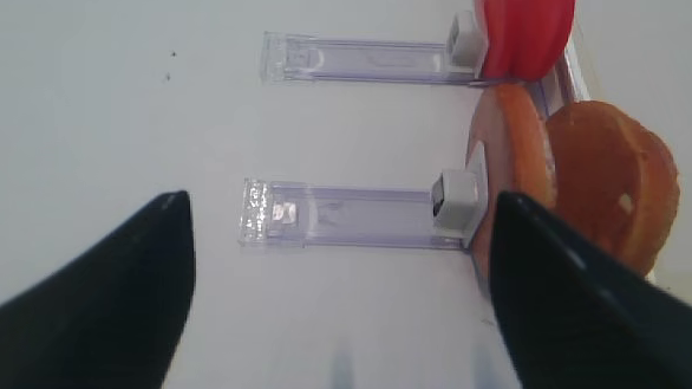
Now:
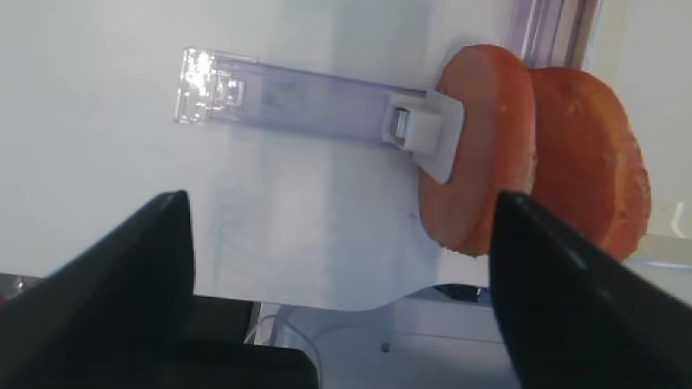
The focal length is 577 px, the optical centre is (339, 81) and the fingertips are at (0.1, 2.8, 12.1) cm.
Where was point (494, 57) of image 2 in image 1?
[497, 97]
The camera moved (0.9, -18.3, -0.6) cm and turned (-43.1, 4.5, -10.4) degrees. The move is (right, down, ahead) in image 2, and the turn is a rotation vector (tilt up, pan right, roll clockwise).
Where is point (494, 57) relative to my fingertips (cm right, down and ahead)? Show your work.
Same point in image 1: (497, 97)
Lens distortion: small
Without the rotation = (497, 97) rotated by (43.1, -4.5, 10.4) degrees = (529, -382)
Disparity in y = -382 - 57 = -439 px
Pixels from centre = -382 - 81 = -463 px
Depth = (focal length × move down - pixels from centre × move ahead) / disparity = (577 × (-18.3) - (-463) × (-0.6)) / (-439) = (-10559.1 - 277.8) / (-439) = -10836.9 / (-439) = 24.7 cm
Right of the camera = (x - centre x) × depth / focal length = (494 - 339) × 24.7 / 577 = 6.6 cm
Down from the camera = (y - centre y) × depth / focal length = (57 - 81) × 24.7 / 577 = -1.0 cm
Offset = (right, down, depth) - fingertips = (6.6, -1.0, 24.7) - (0.1, 2.8, 12.1) = (6.5, -3.8, 12.6) cm
Between the fingers? no
